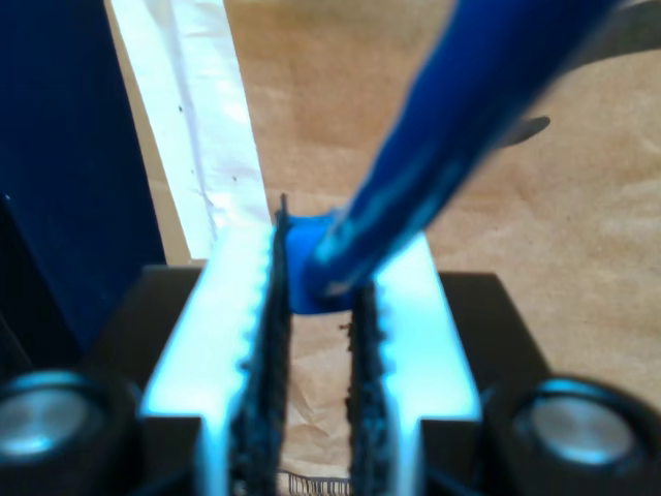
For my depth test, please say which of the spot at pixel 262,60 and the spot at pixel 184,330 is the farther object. The spot at pixel 262,60.
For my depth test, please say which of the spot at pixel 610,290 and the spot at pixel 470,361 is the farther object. The spot at pixel 610,290.
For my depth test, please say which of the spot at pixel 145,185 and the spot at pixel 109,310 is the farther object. The spot at pixel 109,310.
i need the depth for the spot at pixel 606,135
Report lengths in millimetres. About 260 millimeters.
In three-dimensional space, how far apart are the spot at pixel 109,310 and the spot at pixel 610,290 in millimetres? About 307 millimeters.
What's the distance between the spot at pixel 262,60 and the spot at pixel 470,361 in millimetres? About 207 millimeters.
